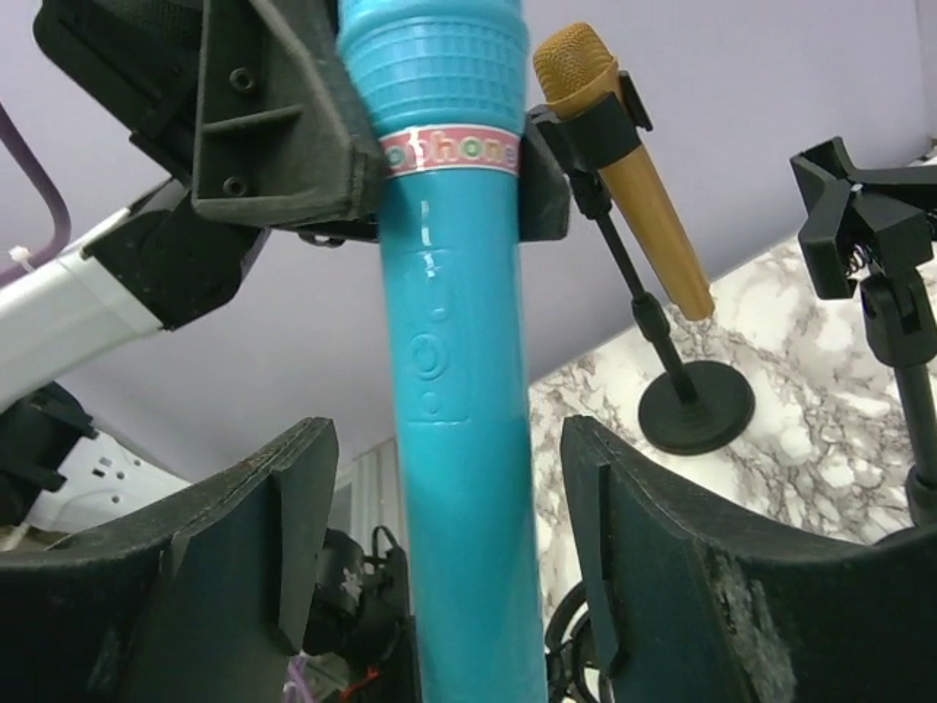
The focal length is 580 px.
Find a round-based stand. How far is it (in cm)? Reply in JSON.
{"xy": [681, 428], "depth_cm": 53.9}
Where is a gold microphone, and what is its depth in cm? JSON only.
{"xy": [577, 72], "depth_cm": 33.6}
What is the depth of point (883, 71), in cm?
62.8
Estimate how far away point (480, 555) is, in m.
0.125
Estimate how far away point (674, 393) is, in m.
0.570
